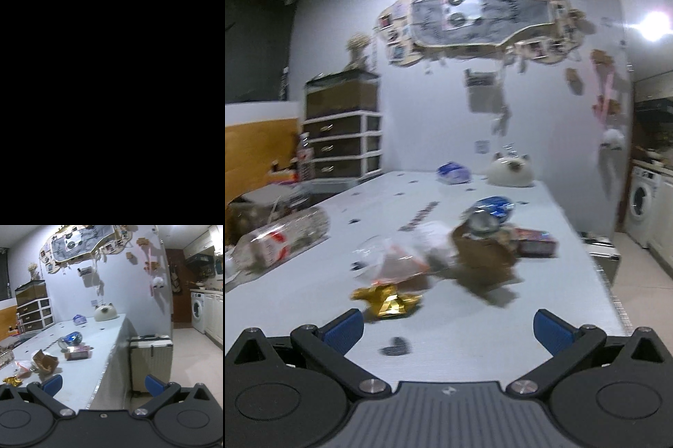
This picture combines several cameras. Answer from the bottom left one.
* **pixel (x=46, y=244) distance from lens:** 95.5cm
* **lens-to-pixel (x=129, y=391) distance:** 98.9cm
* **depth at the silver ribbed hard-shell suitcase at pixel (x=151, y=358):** 95.1cm
